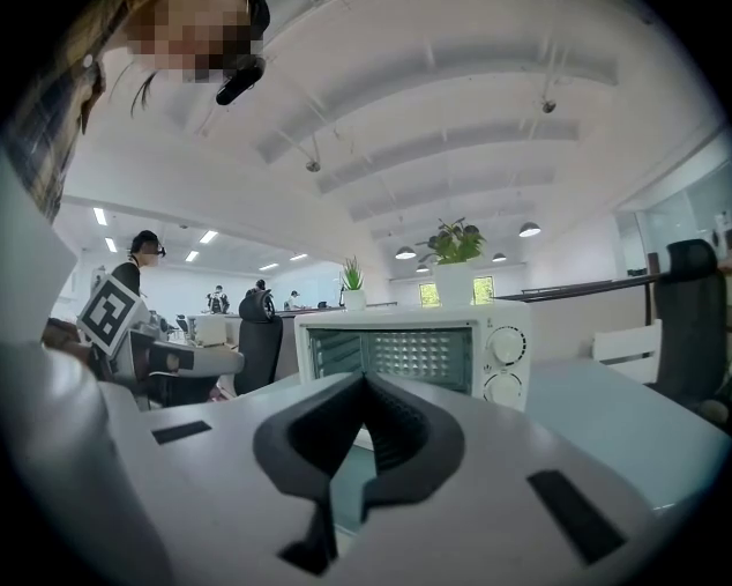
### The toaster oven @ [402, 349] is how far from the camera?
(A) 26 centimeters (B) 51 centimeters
B

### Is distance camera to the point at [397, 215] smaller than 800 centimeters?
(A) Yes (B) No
A

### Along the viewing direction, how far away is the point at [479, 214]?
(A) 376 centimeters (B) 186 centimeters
A

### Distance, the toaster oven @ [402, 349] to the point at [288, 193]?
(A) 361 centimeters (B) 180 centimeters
A

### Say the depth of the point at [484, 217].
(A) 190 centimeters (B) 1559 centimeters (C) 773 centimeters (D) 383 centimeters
D

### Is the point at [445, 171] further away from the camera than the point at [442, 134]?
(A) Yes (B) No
A

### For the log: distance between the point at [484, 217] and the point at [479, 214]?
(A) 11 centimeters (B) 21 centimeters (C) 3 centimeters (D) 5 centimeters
B

